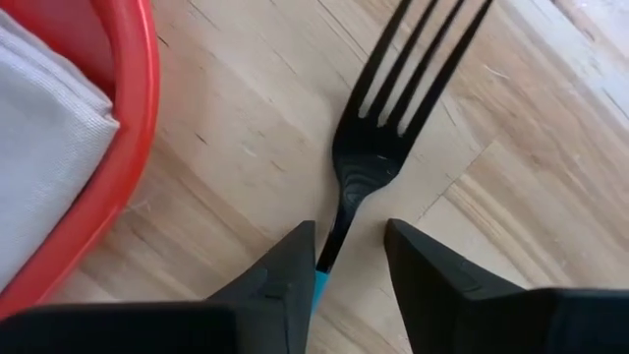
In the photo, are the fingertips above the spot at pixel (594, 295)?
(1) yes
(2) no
1
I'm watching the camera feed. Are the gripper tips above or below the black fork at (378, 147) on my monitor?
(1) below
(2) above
1
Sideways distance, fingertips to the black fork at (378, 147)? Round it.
Right by 1 cm.
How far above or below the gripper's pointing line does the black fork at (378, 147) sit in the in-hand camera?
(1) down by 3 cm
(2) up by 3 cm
2
